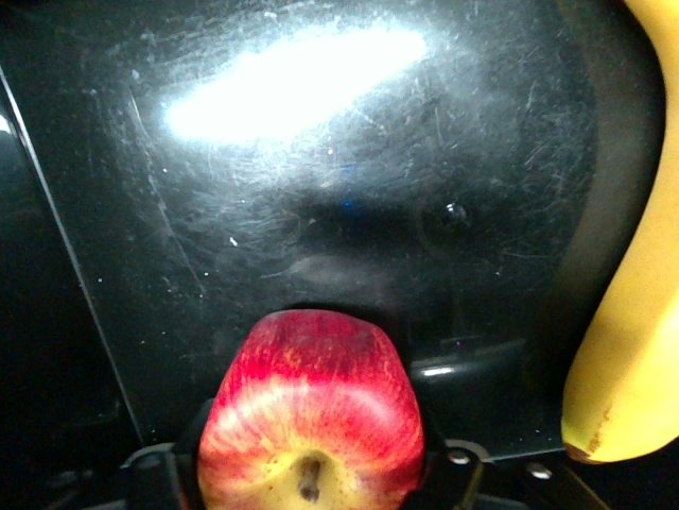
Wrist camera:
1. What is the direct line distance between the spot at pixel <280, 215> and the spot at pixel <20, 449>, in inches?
About 6.4 in.
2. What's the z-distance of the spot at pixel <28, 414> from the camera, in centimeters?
About 18.1 cm.
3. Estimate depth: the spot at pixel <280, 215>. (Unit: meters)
About 0.156 m.
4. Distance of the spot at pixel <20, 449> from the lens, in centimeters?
About 18.6 cm.
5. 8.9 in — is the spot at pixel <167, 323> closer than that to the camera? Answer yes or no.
Yes.
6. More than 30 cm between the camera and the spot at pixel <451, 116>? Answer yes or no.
No.
